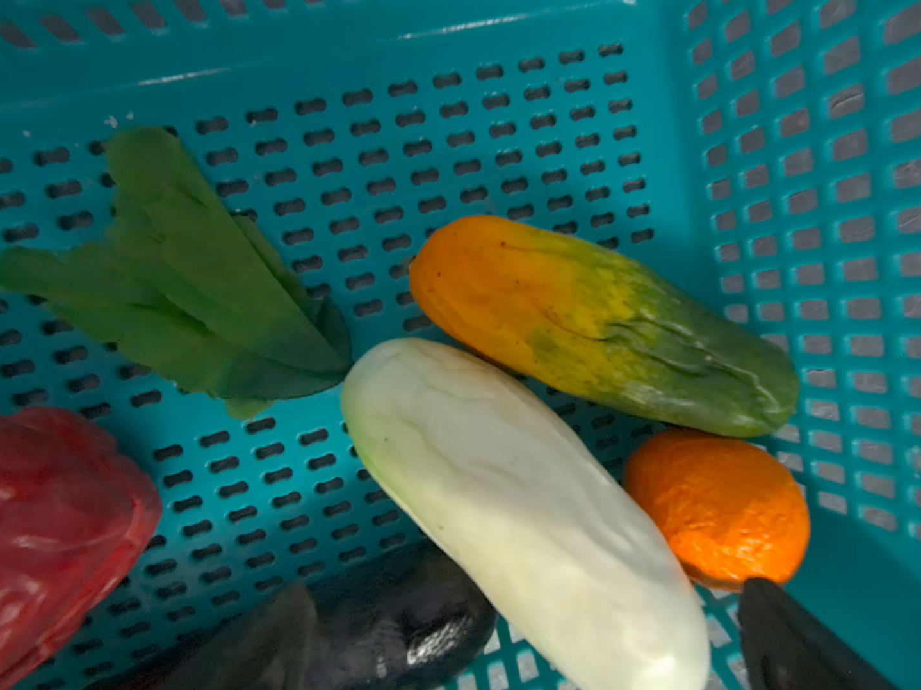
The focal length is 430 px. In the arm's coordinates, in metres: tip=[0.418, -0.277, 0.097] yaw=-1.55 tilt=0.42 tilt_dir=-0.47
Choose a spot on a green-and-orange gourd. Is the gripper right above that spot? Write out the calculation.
Green-and-orange gourd: at (567, 311)
Spot straight below the gripper: (497, 562)
Gap right in the picture ≈ 0.020 m
Gap up in the picture ≈ 0.062 m
Picture right, in the arm's axes = (cos(yaw), sin(yaw)) = (cos(-1.55), sin(-1.55)) = (0.021, -1.000)
Picture up, in the arm's axes = (-sin(yaw), cos(yaw)) = (1.000, 0.021)
Move = gap right × picture right + gap up × picture up = 0.020 × (0.021, -1.000) + 0.062 × (1.000, 0.021) = (0.062, -0.019) m
Target = tip + move = (0.418, -0.277) + (0.062, -0.019) = (0.480, -0.296) m
Distance to move = √(0.062² + (-0.019)²) = 0.065 m
Lined up (within 0.02 m)? 0.065 ≥ 0.02, so no
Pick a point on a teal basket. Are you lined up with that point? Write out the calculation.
Teal basket: at (844, 153)
Spot straight below the gripper: (497, 562)
Gap right in the picture ≈ 0.097 m
Gap up in the picture ≈ 0.102 m
Picture right, in the arm's axes = (cos(yaw), sin(yaw)) = (cos(-1.55), sin(-1.55)) = (0.021, -1.000)
Picture up, in the arm's axes = (-sin(yaw), cos(yaw)) = (1.000, 0.021)
Move = gap right × picture right + gap up × picture up = 0.097 × (0.021, -1.000) + 0.102 × (1.000, 0.021) = (0.104, -0.095) m
Target = tip + move = (0.418, -0.277) + (0.104, -0.095) = (0.522, -0.372) m
Distance to move = √(0.104² + (-0.095)²) = 0.141 m
Lined up (within 0.02 m)? 0.141 ≥ 0.02, so no
